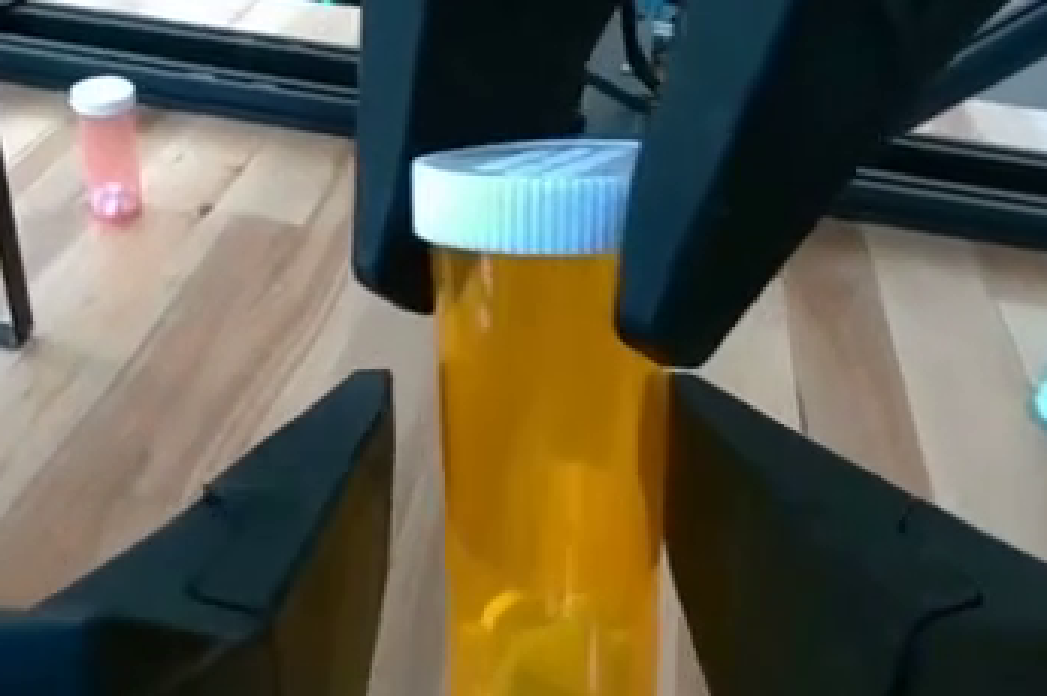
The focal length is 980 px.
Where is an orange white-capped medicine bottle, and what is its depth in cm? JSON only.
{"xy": [549, 391], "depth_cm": 8.7}
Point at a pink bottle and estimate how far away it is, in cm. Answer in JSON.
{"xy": [104, 92], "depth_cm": 42.5}
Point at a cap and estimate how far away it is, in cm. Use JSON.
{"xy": [509, 198], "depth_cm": 8.2}
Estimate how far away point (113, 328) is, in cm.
38.8
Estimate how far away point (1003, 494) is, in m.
0.343
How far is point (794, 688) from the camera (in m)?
0.074
